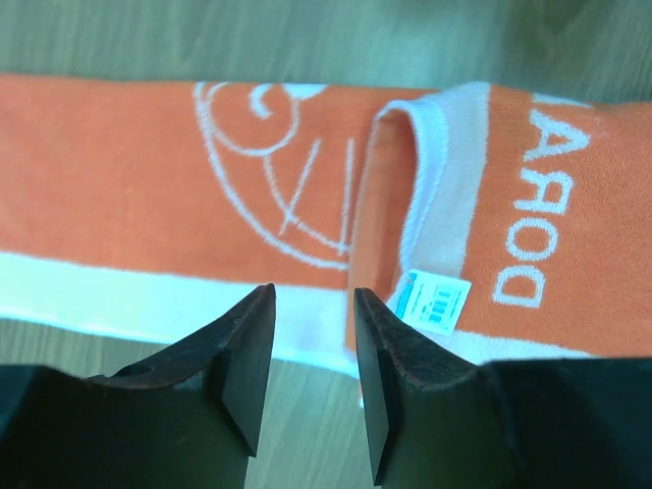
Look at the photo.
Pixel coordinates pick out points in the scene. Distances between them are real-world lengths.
Point (281,253) and point (412,265) sit about 0.081 m from each other.
Point (333,37) and point (77,225) sit about 0.214 m from each other.
Point (630,52) and point (122,126) sit about 0.303 m from each other.
As far as I can tell, point (122,126) is 0.260 m from the camera.
The distance between the camera and point (398,176) comes out to 0.231 m.
In this image, the depth of point (281,253) is roughly 0.252 m.
Of the pair point (333,37) and point (77,225), the one farther out is point (77,225).
